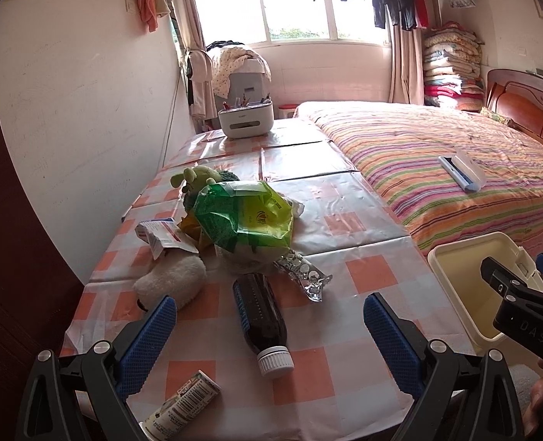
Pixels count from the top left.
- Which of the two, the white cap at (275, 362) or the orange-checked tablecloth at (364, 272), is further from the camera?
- the orange-checked tablecloth
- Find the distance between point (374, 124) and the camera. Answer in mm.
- about 875 mm
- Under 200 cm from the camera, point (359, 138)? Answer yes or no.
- yes
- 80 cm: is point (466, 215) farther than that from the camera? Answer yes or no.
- no
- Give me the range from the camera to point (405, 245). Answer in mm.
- about 313 mm
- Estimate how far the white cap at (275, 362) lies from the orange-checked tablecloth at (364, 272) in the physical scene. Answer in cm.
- about 17.0 cm
